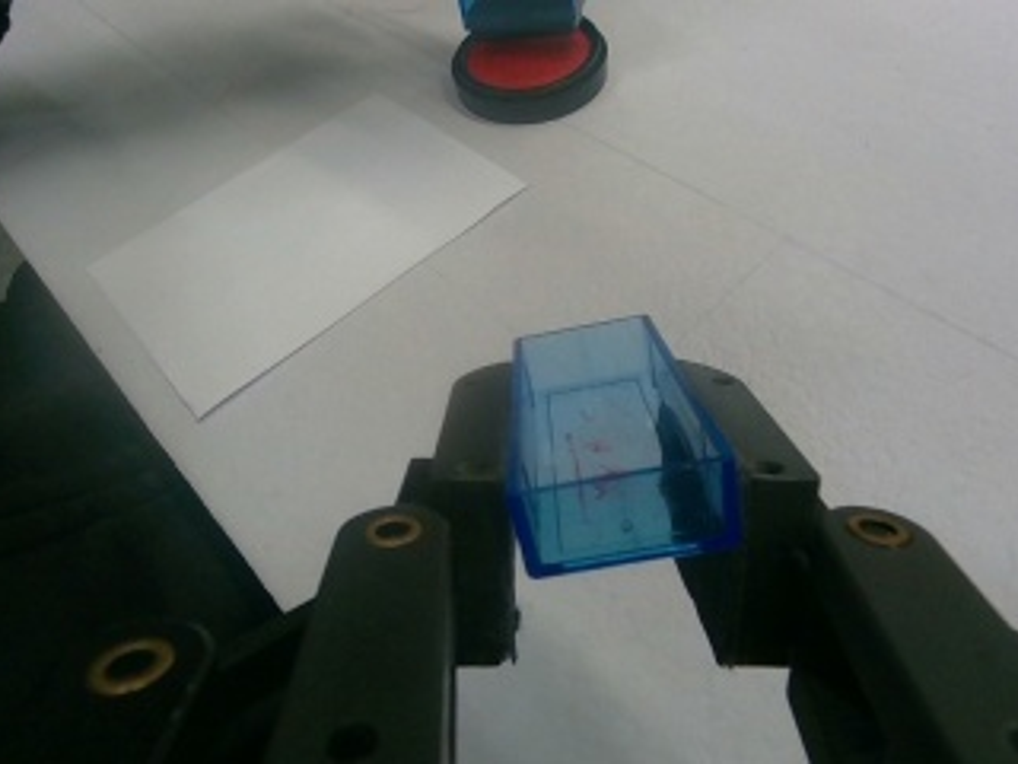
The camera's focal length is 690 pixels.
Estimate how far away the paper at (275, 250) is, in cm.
27.6
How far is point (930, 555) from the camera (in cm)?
6.8
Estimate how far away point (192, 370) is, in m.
0.240
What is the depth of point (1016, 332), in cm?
21.0
